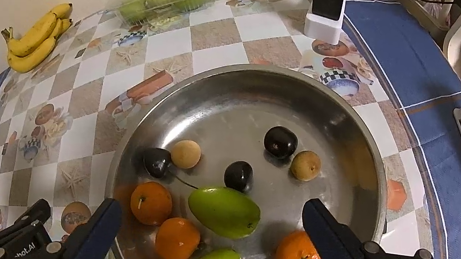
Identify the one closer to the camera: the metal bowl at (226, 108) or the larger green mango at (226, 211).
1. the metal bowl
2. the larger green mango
2.

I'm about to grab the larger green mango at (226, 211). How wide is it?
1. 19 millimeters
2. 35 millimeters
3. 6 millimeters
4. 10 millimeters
2.

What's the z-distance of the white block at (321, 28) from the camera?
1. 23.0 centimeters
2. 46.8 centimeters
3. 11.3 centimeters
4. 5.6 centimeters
1.

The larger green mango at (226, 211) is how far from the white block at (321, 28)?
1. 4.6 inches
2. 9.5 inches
2.

